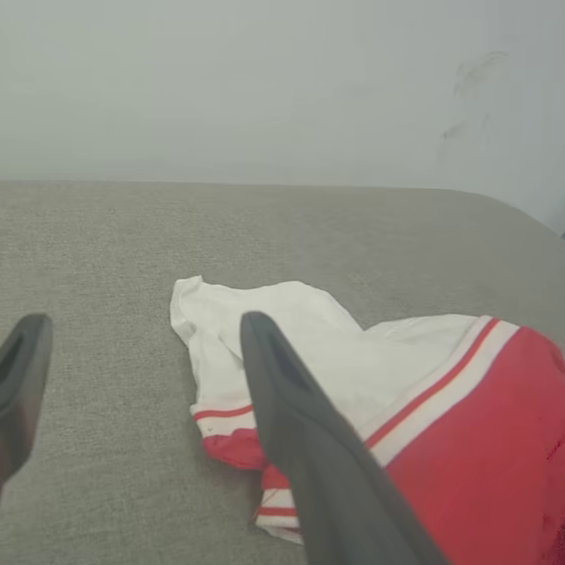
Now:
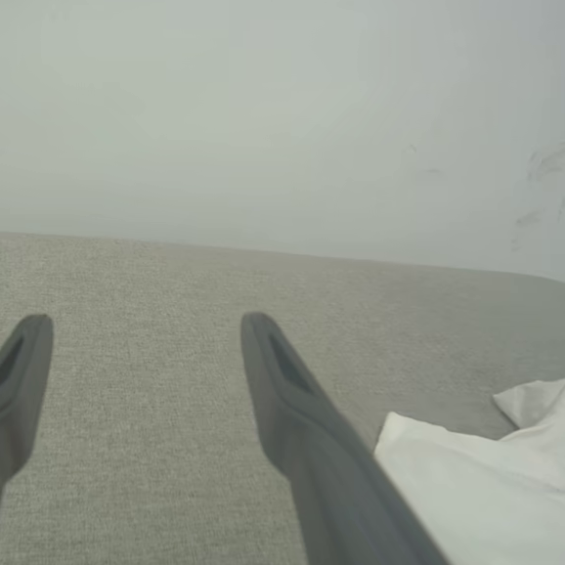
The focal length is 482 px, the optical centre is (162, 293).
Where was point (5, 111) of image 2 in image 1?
out of view
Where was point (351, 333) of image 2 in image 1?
[276, 269]
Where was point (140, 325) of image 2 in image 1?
[63, 279]
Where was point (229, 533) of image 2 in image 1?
[155, 484]
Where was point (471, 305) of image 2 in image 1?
[393, 229]
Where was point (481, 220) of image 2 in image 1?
[408, 136]
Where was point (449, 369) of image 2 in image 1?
[367, 298]
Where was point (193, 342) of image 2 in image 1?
[118, 293]
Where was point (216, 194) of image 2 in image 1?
[143, 121]
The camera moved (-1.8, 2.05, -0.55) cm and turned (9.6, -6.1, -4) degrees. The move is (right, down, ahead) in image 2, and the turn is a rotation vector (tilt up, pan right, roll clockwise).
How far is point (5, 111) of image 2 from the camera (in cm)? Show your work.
Match in image 1: out of view, so can't triangulate
Depth by eye ≈ 53.3 cm
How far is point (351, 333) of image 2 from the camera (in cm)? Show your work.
Match in image 1: (276, 269)
Lens distortion: small
Corrected for the turn = (276, 269) rotated by (-9.6, 6.1, 4) degrees = (332, 361)
Parallax in y = 361 - 333 = 28 px
Pixels from centre = 361 - 293 = 68 px
Depth = (focal length * move down - pixels from centre * move ahead) / parallax = (482 * 2.05 - 68 * (-0.55)) / 28 = (988.1 - (-37.4)) / 28 = 1025.5 / 28 = 36.6 cm
